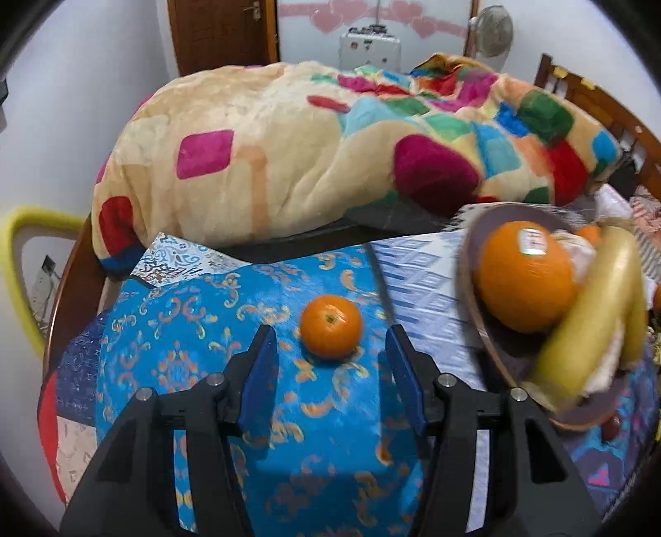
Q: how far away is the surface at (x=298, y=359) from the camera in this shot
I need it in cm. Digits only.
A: 13.2
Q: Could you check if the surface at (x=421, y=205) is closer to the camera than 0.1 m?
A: No
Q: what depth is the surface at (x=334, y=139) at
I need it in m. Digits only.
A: 0.333
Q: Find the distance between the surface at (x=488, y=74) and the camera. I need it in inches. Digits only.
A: 19.0
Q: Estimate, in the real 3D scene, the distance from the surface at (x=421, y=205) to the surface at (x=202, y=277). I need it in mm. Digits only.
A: 290
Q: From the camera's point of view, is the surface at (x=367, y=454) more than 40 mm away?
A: Yes
